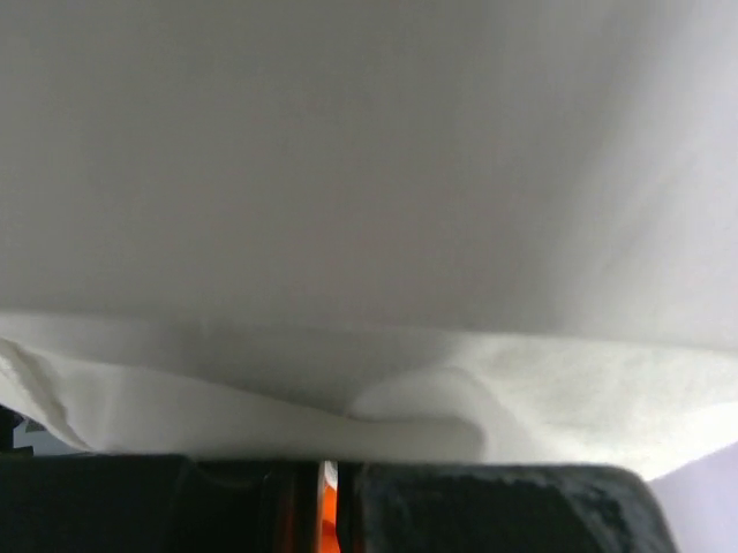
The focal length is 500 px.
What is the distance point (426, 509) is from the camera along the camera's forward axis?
0.031 meters

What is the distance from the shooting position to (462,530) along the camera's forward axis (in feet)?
0.099

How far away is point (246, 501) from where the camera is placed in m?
0.043

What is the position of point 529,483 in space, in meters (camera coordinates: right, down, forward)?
(0.011, 0.014, 0.032)

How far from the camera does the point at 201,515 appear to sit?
1.44 inches

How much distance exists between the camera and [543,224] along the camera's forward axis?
0.192 metres

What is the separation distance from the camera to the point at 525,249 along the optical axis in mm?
191

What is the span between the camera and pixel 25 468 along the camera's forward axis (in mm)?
32

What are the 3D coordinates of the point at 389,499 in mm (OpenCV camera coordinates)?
(1, 14, 31)

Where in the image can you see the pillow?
(348, 207)

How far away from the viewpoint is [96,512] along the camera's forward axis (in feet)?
0.099
